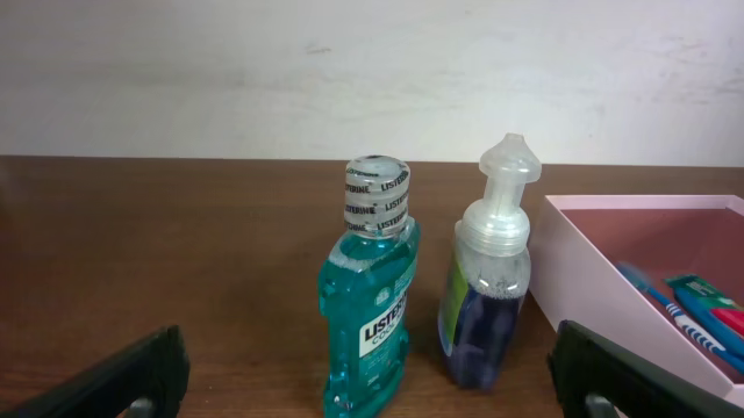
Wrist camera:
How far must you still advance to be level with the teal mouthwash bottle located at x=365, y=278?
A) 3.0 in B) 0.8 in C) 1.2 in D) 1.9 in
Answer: A
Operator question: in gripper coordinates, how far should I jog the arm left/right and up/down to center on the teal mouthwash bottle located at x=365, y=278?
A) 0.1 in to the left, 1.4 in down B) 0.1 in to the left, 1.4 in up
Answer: A
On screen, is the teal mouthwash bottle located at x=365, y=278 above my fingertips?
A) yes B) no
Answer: A
